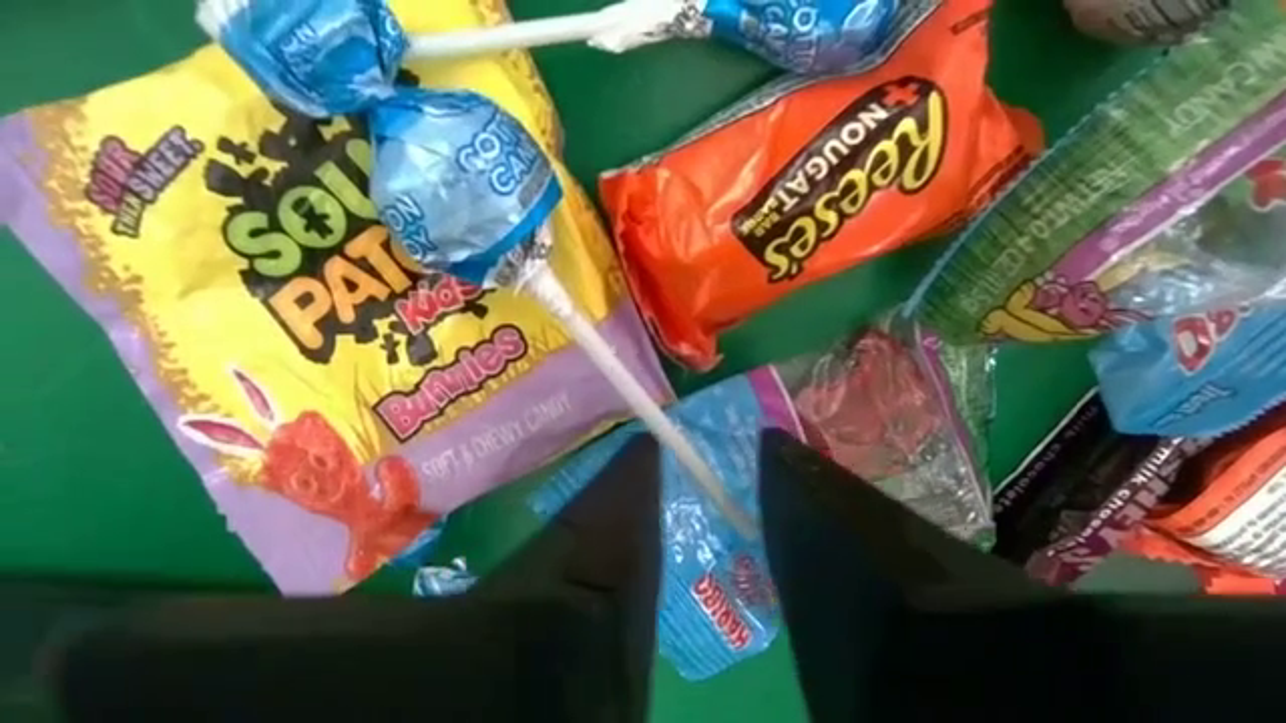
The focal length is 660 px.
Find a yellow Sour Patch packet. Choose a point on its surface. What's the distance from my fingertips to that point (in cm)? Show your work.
Where the fingertips would meet: pixel (703, 473), depth ≈ 10.9 cm
Yellow Sour Patch packet: pixel (368, 388), depth ≈ 9.7 cm
Forward = object depth − fingertip depth = 9.7 − 10.9 = -1.2 cm
Right of the fingertips ≈ -5.1 cm
Down from the fingertips ≈ -1.4 cm
Total distance = √(forward² + right² + down²) = √((-1.2)² + (-5.1)² + (-1.4)²) = 5.4 cm
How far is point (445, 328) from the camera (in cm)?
9.6
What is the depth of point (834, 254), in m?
0.097
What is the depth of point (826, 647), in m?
0.077
